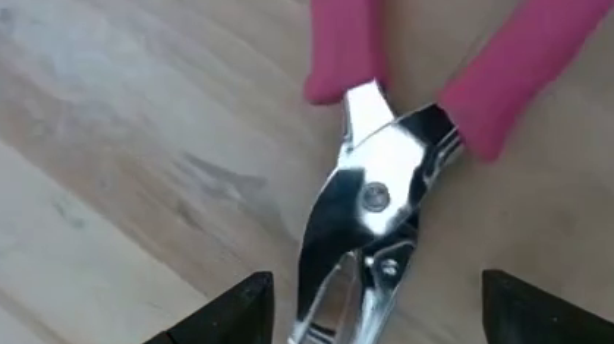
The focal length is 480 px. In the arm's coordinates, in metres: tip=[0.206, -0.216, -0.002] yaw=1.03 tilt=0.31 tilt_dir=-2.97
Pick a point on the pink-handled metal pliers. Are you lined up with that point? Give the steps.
Pink-handled metal pliers: at (396, 150)
Going straight down, the gripper lands at: (377, 282)
Error right in the image ≈ 0.005 m
Error up in the image ≈ 0.031 m
Image right, in the arm's axes = (cos(yaw), sin(yaw)) = (cos(1.03), sin(1.03)) = (0.515, 0.857)
Image up, in the arm's axes = (-sin(yaw), cos(yaw)) = (-0.857, 0.515)
Move = error right * image right + error up * image up = 0.005 * (0.515, 0.857) + 0.031 * (-0.857, 0.515) = (-0.024, 0.020) m
Goal = tip + move = (0.206, -0.216) + (-0.024, 0.020) = (0.182, -0.196) m
Length of the move = sqrt((-0.024)^2 + 0.020^2) = 0.031 m
Lined up (within 0.02 m)? 0.031 >= 0.02, so no
